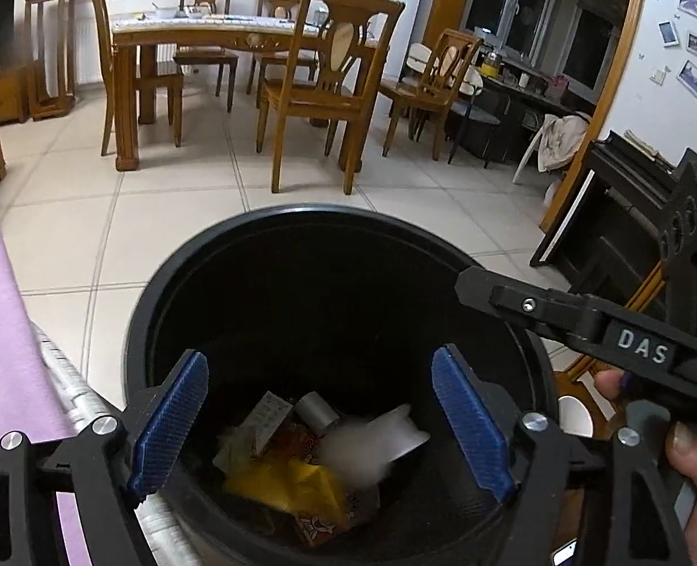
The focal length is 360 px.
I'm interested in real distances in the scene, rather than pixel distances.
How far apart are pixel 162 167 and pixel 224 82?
1.641m

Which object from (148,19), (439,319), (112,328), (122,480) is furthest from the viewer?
(148,19)

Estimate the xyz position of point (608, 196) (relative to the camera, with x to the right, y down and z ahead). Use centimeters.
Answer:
(136.7, -41.6, 146.1)

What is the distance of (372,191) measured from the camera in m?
1.950

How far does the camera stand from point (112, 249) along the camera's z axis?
1172 mm

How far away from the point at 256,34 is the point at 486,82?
187.9 centimetres

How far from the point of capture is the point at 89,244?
3.778 feet

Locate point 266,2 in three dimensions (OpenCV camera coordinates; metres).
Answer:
(-0.672, -2.467, 2.374)

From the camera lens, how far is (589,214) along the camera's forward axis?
159.8 centimetres

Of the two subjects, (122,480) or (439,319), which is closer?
(122,480)

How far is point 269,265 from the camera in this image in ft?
0.924

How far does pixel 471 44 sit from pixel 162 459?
273.5 cm

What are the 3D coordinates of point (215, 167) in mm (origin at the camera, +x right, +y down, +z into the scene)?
(-710, -615, 1759)

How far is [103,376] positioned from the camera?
833 millimetres

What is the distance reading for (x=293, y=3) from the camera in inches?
97.10

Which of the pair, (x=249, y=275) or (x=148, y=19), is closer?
(x=249, y=275)

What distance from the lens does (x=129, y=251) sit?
47.02 inches

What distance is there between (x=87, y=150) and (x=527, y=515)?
2400mm

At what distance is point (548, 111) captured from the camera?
2862 mm

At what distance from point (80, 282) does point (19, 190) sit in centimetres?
92.6

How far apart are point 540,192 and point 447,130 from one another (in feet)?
3.262

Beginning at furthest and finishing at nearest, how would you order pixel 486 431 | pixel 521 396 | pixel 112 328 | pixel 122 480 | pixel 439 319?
1. pixel 112 328
2. pixel 439 319
3. pixel 521 396
4. pixel 486 431
5. pixel 122 480

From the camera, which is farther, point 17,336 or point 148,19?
point 148,19
